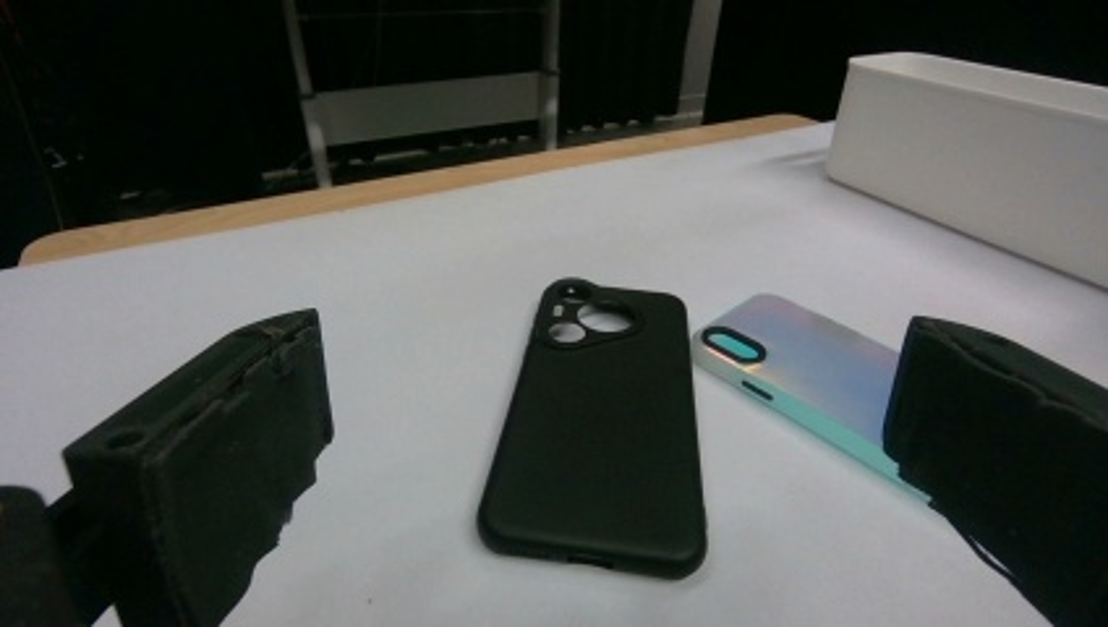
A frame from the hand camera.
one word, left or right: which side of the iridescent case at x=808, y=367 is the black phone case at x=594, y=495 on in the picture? left
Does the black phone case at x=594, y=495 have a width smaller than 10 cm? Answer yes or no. yes
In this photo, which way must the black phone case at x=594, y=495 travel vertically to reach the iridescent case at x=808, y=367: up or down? up
